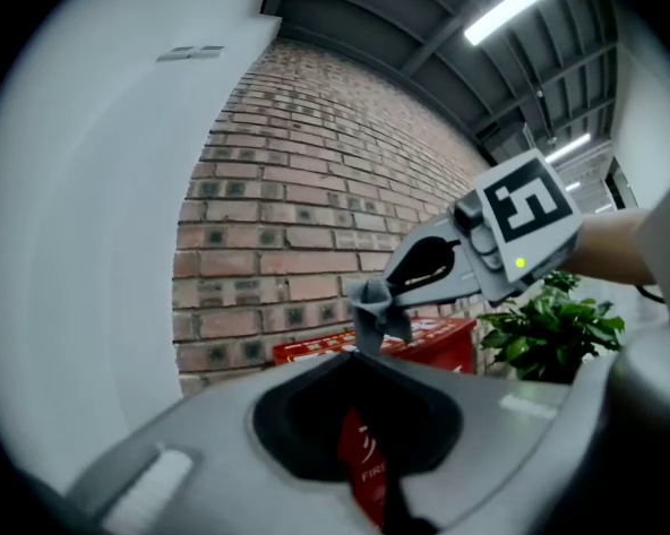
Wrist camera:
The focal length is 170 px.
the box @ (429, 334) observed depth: 25.4 centimetres
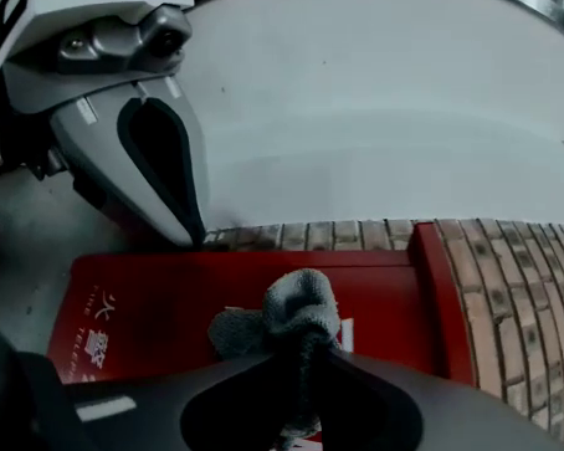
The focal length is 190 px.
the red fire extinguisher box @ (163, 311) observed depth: 15.2 centimetres
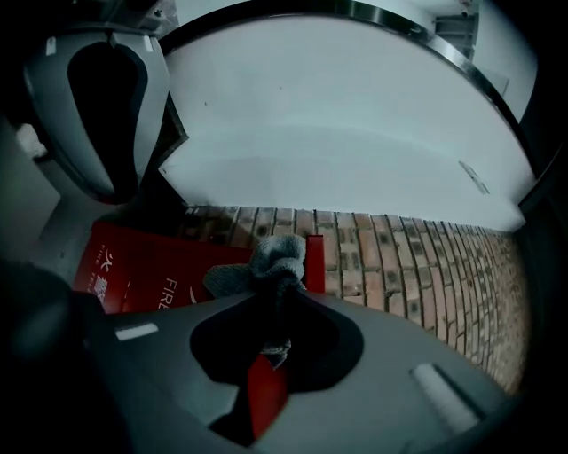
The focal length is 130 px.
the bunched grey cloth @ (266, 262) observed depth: 11.8 centimetres
